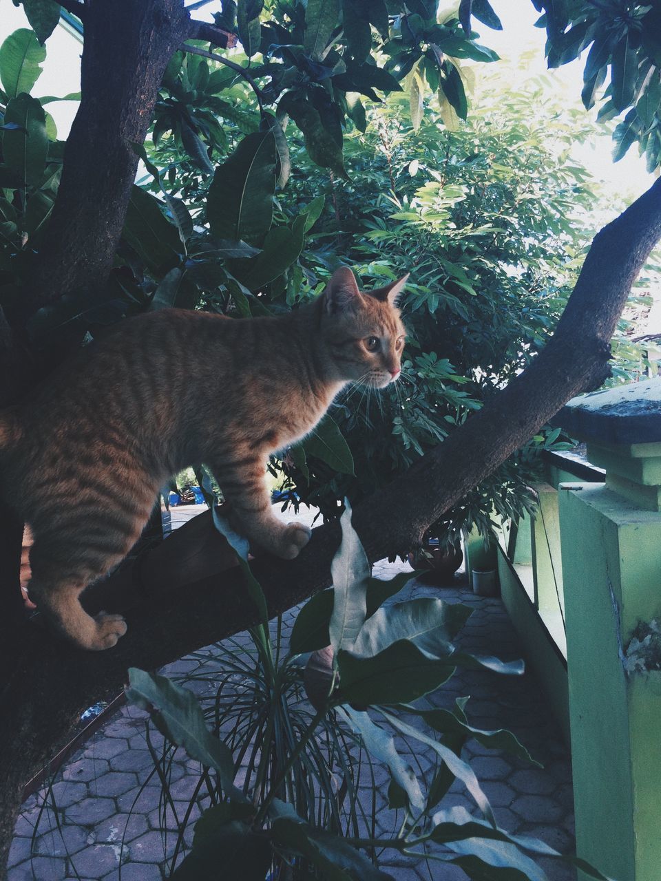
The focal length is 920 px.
farther from viewpoint the hexagonal paving stone at 120,828 vs the point at 4,577	hexagonal paving stone at 120,828
camera depth of the point at 390,531 (m)	1.8
sensor-to-point at 521,220 distance (m)	4.0
the point at 290,432 distance to camera (m)	2.2
direct distance the point at 521,220–the hexagonal paving stone at 120,828 (m)	2.9
